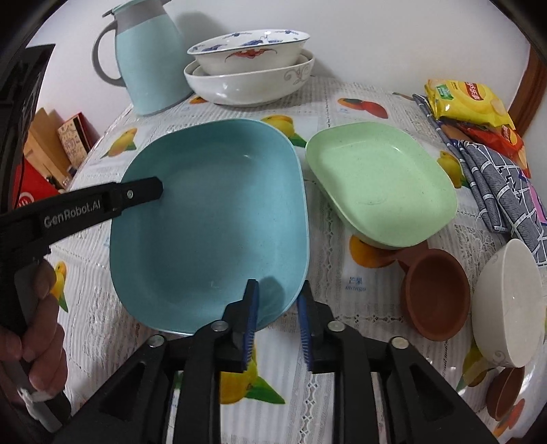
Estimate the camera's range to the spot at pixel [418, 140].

23.1 cm.

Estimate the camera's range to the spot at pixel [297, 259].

11.9 cm.

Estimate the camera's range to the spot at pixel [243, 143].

14.8 cm.

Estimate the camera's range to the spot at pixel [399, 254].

15.9 cm.

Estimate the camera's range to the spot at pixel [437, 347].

12.1 cm.

